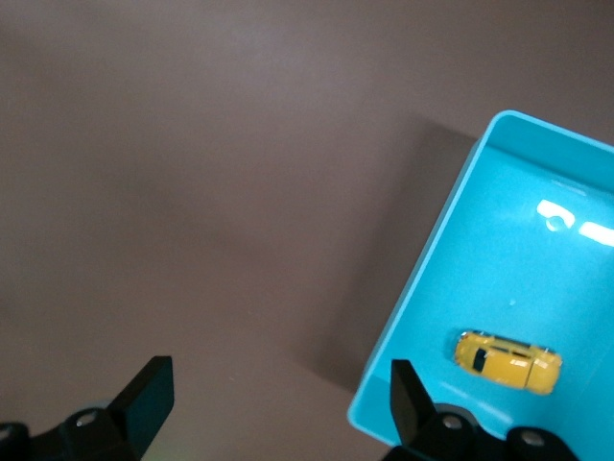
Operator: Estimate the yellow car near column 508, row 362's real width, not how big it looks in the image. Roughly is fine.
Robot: 0.05 meters
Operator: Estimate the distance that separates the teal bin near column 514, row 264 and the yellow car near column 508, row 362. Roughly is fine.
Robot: 0.10 meters
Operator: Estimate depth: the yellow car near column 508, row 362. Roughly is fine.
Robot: 0.39 meters
